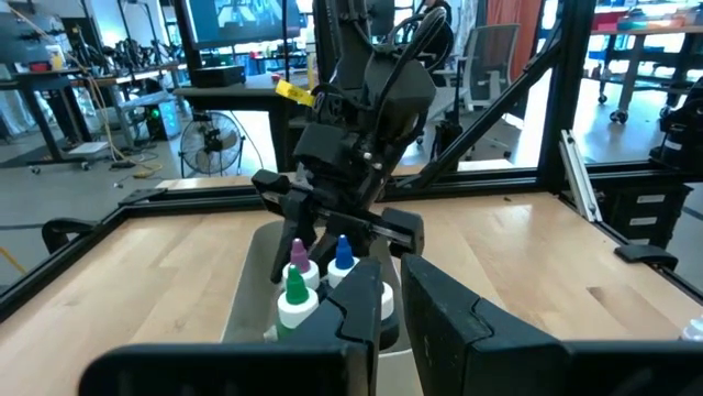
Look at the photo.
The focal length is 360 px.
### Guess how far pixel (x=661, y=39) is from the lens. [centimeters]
337.9 cm.

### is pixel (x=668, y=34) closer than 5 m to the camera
Yep.

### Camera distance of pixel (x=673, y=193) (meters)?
0.592 m.

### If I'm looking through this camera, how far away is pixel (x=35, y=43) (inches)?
132.3 in.

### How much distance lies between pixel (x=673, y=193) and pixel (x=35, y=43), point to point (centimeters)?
476.0 cm.

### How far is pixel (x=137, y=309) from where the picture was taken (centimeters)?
38.5 cm.

